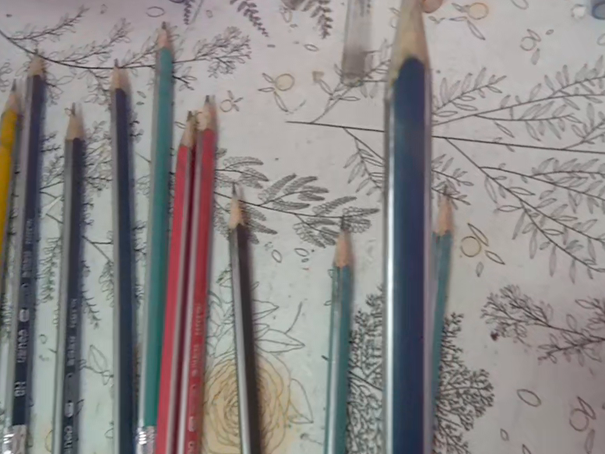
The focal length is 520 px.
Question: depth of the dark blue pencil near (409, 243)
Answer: Depth: 0.088m.

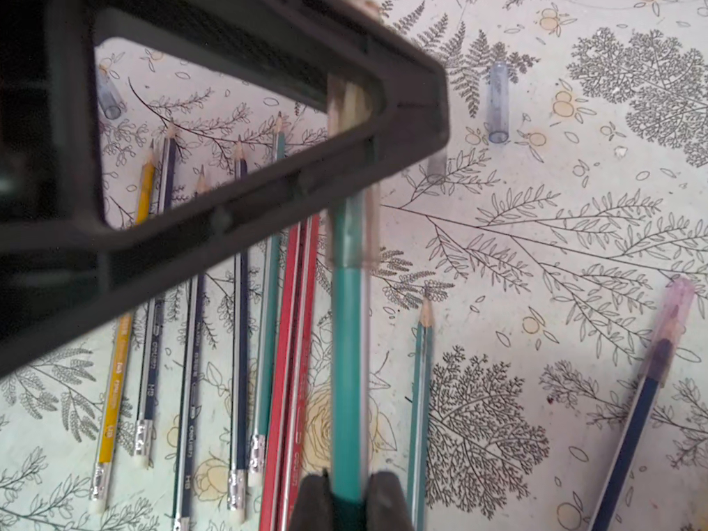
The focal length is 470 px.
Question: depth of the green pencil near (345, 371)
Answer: Depth: 0.091m.

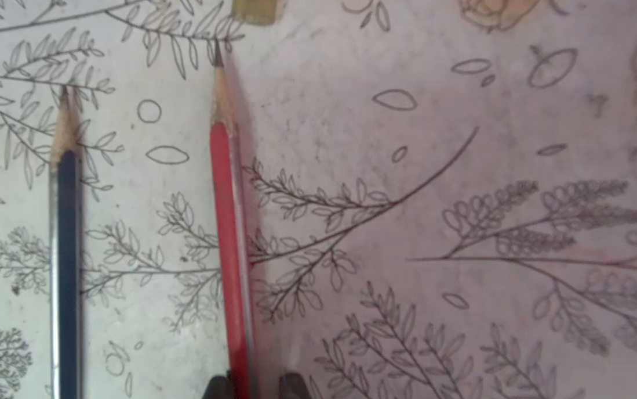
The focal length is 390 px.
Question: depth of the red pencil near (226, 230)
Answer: Depth: 0.094m.

